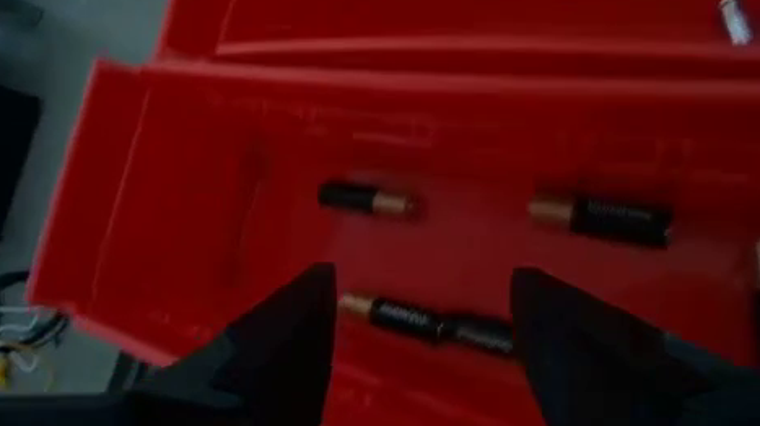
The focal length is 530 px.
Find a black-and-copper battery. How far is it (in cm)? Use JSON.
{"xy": [632, 223], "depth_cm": 18.4}
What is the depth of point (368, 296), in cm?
23.9
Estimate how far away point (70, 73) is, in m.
2.026
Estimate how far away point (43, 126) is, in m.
2.052
